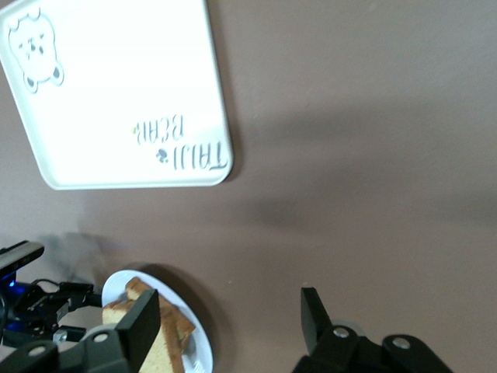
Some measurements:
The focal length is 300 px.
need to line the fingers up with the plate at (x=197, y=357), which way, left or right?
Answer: My answer: left.
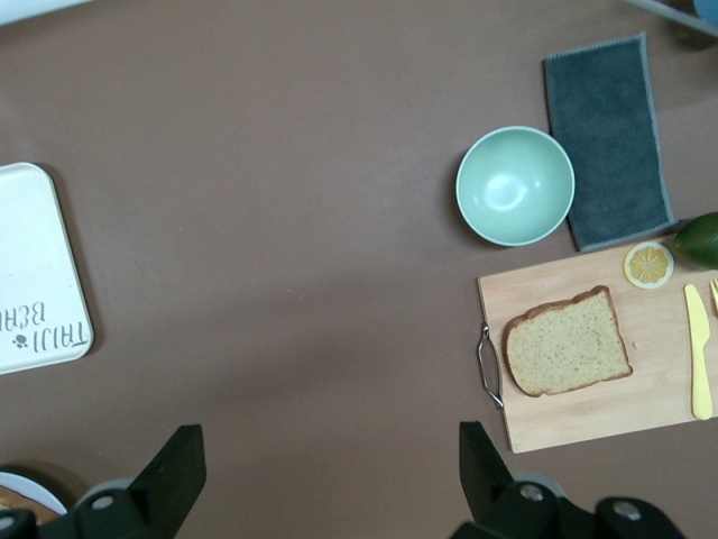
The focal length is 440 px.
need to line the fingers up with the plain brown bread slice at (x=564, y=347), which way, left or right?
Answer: My answer: right.
